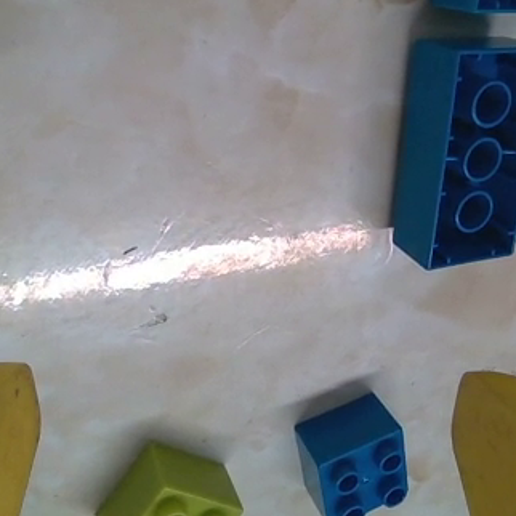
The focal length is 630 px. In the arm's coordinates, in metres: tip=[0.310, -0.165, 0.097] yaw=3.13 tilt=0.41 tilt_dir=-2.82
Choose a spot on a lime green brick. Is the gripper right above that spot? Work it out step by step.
Lime green brick: pixel (170, 503)
Spot straight below the gripper: (127, 203)
Gap right in the image ≈ 0.004 m
Gap up in the image ≈ -0.089 m
Image right, in the arm's axes = (cos(yaw), sin(yaw)) = (cos(3.13), sin(3.13)) = (-1.000, 0.012)
Image up, in the arm's axes = (-sin(yaw), cos(yaw)) = (-0.012, -1.000)
Move = gap right · image right + gap up · image up = 0.004 · (-1.000, 0.012) + (-0.089) · (-0.012, -1.000) = (-0.003, 0.089) m
New position = tip + move = (0.310, -0.165) + (-0.003, 0.089) = (0.307, -0.076) m
Distance to move = √((-0.003)² + 0.089²) = 0.089 m
Lined up (within 0.02 m)? 0.089 ≥ 0.02, so no
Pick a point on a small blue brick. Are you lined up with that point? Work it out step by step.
Small blue brick: pixel (354, 459)
Spot straight below the gripper: (127, 203)
Gap right in the image ≈ 0.065 m
Gap up in the image ≈ -0.093 m
Image right, in the arm's axes = (cos(yaw), sin(yaw)) = (cos(3.13), sin(3.13)) = (-1.000, 0.012)
Image up, in the arm's axes = (-sin(yaw), cos(yaw)) = (-0.012, -1.000)
Move = gap right · image right + gap up · image up = 0.065 · (-1.000, 0.012) + (-0.093) · (-0.012, -1.000) = (-0.064, 0.094) m
New position = tip + move = (0.310, -0.165) + (-0.064, 0.094) = (0.246, -0.071) m
Distance to move = √((-0.064)² + 0.094²) = 0.114 m
Lined up (within 0.02 m)? 0.114 ≥ 0.02, so no
